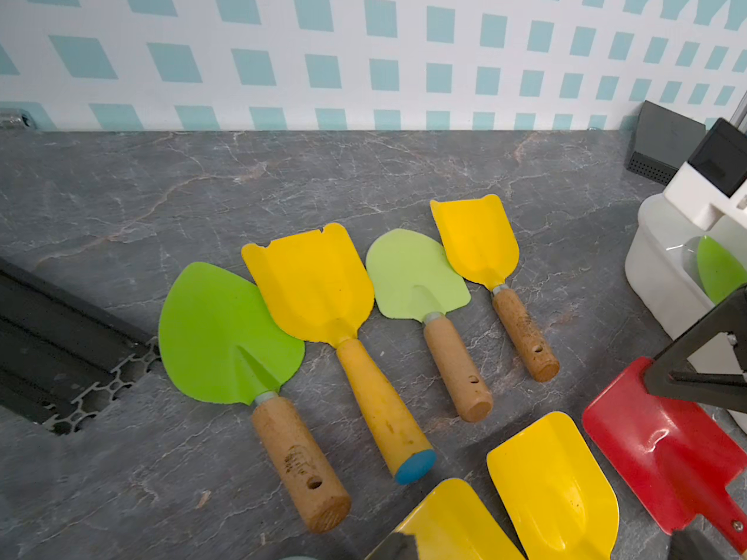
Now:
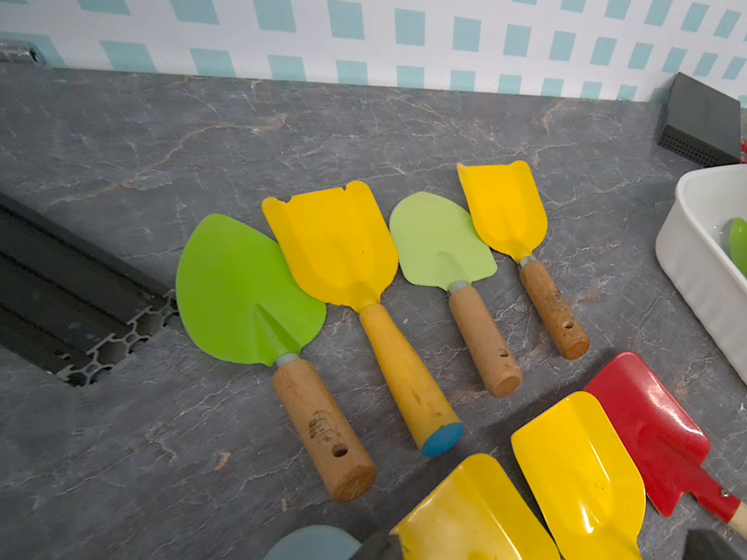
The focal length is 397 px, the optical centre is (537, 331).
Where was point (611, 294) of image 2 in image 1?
[582, 316]
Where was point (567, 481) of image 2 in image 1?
[539, 500]
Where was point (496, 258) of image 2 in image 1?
[469, 288]
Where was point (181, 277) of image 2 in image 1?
[163, 324]
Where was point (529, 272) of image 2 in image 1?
[501, 300]
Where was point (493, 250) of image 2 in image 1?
[467, 280]
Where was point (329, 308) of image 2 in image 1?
[308, 346]
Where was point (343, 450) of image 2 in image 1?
[318, 482]
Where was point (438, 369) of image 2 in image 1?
[414, 398]
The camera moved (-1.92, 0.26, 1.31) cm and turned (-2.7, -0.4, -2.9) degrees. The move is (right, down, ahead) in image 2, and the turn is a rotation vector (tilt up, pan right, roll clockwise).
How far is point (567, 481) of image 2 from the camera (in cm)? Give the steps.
In image 1: (539, 500)
Lens distortion: small, but non-square pixels can throw off triangulation
Depth ≈ 23.7 cm
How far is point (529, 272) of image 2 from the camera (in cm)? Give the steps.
In image 1: (501, 300)
Lens distortion: small
Without the rotation = (501, 300) rotated by (2.7, 0.4, 2.9) degrees = (506, 279)
Parallax in x = 506 − 529 = -23 px
Pixels from centre = 506 − 537 = -31 px
Depth = (focal length × move right − pixels from centre × move ahead) ÷ parallax = (397 × (-1.92) − (-31) × 1.31) ÷ (-23) = (-762.24 − (-40.61)) ÷ (-23) = -721.63 ÷ (-23) = 31.4 cm
